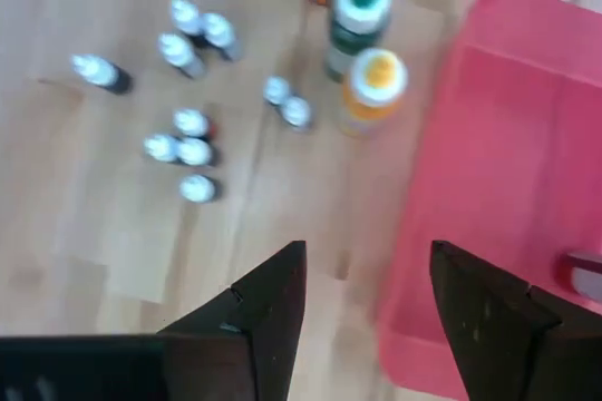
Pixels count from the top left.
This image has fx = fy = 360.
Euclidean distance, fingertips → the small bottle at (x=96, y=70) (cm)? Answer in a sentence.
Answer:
The distance from the fingertips to the small bottle at (x=96, y=70) is 22.9 cm.
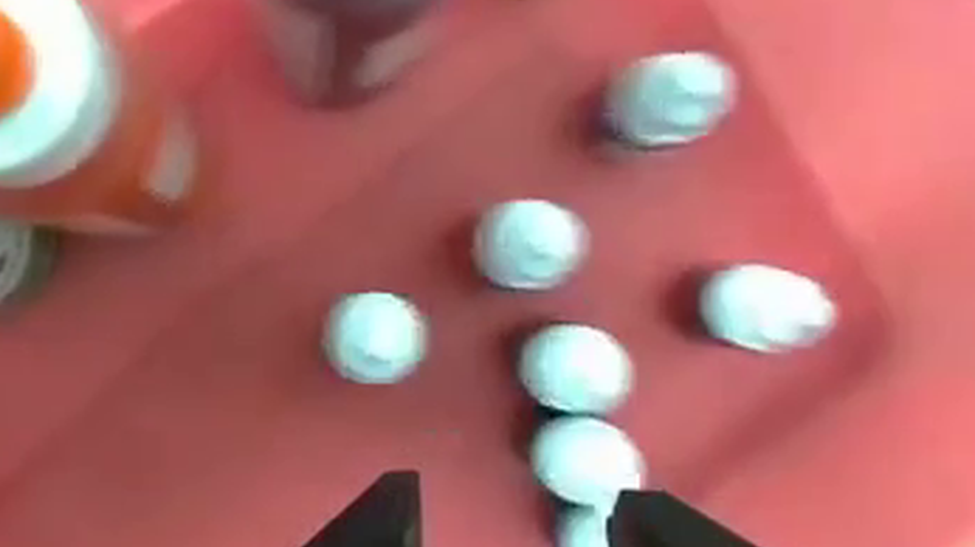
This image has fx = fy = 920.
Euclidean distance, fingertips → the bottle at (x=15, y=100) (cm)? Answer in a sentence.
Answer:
The distance from the fingertips to the bottle at (x=15, y=100) is 7.9 cm.
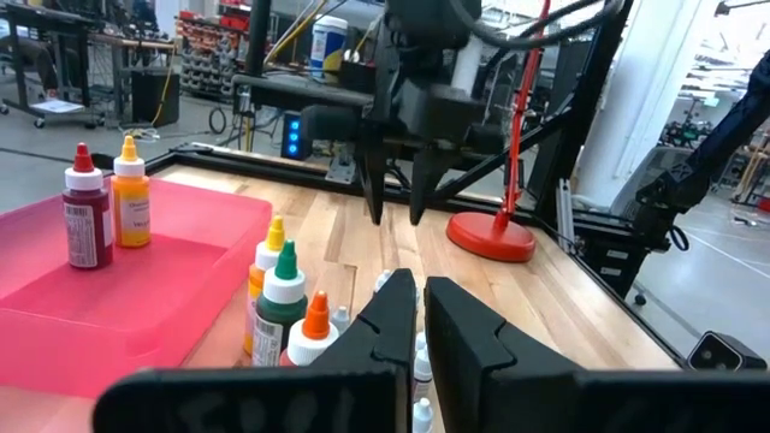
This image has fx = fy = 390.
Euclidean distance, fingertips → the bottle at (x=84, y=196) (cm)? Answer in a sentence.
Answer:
The distance from the fingertips to the bottle at (x=84, y=196) is 39.6 cm.
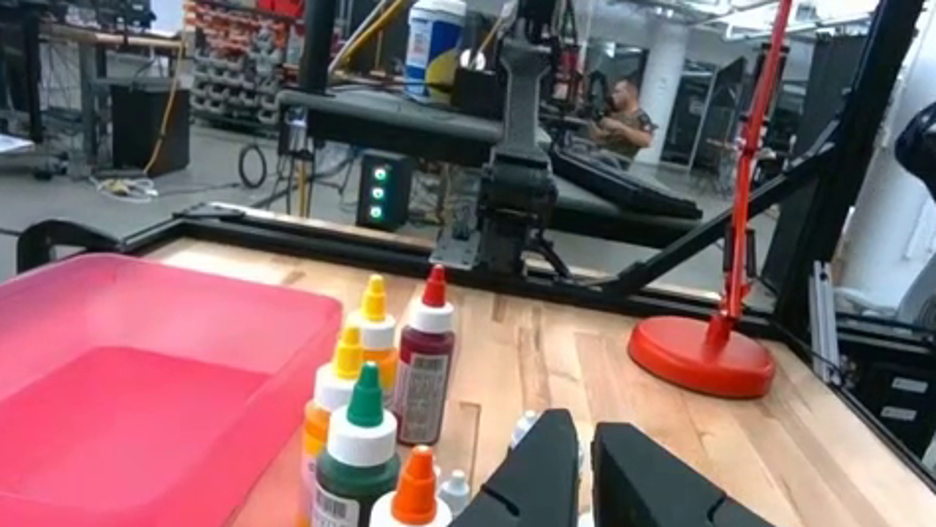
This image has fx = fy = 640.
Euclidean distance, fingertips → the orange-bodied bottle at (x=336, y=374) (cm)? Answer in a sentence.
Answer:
The distance from the fingertips to the orange-bodied bottle at (x=336, y=374) is 20.9 cm.
